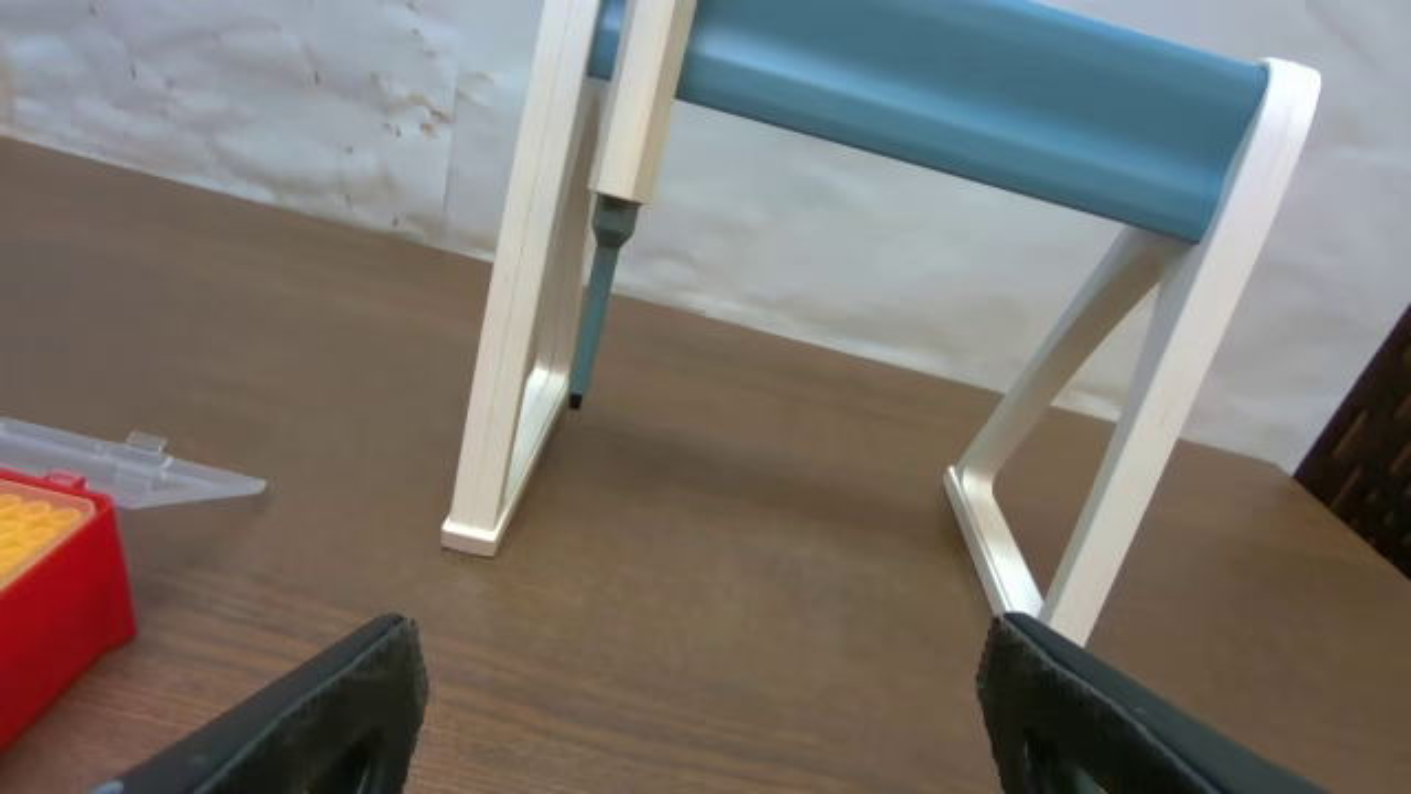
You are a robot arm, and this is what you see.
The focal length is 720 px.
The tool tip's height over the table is 17.7 centimeters.
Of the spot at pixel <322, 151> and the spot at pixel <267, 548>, the spot at pixel <267, 548> is lower.
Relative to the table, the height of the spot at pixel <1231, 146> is 24.4 centimeters.
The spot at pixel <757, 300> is 2.4 centimeters above the table.
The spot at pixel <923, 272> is 8.3 centimeters above the table.
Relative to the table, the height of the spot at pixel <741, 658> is 0.0 centimeters.
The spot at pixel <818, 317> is 2.4 centimeters above the table.
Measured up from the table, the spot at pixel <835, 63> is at 23.4 centimeters.
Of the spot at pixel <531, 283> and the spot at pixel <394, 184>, the spot at pixel <531, 283> is higher.
